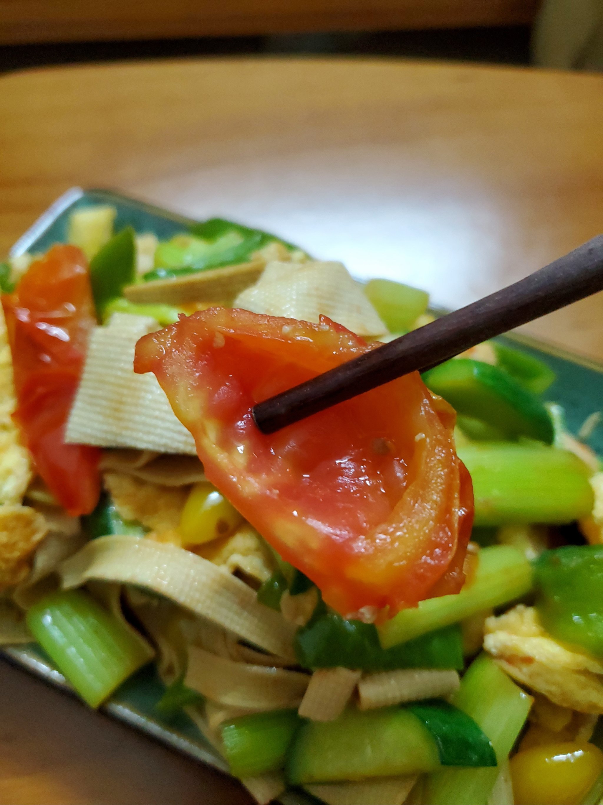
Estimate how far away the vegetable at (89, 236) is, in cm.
25.7
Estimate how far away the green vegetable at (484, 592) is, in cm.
17.0
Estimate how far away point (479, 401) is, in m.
0.209
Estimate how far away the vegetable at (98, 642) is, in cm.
16.7
